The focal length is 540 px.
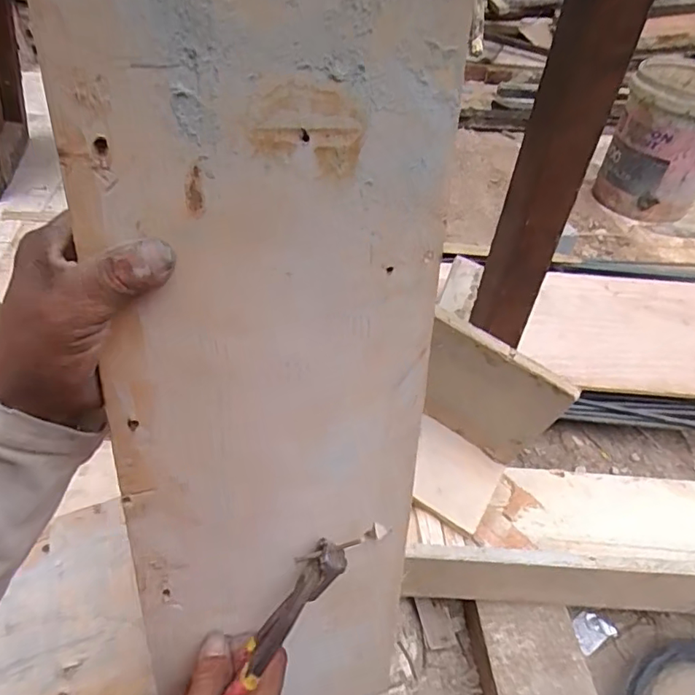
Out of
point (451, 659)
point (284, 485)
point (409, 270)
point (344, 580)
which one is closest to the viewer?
point (409, 270)

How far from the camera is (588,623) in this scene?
0.777 metres

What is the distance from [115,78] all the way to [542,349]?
2.703 ft

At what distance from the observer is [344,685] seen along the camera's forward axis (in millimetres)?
510

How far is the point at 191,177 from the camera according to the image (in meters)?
0.258

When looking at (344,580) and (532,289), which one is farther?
(532,289)

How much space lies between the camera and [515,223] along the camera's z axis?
2.064ft

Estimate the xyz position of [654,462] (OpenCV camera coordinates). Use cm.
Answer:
(53.8, 20.0, 98.0)

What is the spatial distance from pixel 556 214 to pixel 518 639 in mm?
513

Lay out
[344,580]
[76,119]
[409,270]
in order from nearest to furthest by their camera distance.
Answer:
[76,119] → [409,270] → [344,580]

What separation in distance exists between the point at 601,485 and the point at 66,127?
34.01 inches

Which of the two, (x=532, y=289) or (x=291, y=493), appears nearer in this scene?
(x=291, y=493)

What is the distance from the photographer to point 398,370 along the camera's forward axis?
1.133 ft

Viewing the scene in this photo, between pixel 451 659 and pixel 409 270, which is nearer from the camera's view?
pixel 409 270

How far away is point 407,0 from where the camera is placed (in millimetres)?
250

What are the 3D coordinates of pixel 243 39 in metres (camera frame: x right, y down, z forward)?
(-0.048, -0.141, 0.238)

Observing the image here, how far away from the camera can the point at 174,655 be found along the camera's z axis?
0.406 m

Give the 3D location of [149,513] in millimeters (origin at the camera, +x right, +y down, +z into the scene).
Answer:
(-126, 104, 339)

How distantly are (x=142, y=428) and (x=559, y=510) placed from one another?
68.9 centimetres

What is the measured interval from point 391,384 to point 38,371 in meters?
0.200

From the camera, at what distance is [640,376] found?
93.7 cm

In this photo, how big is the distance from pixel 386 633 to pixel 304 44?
467 millimetres

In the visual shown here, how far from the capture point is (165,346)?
29.6cm
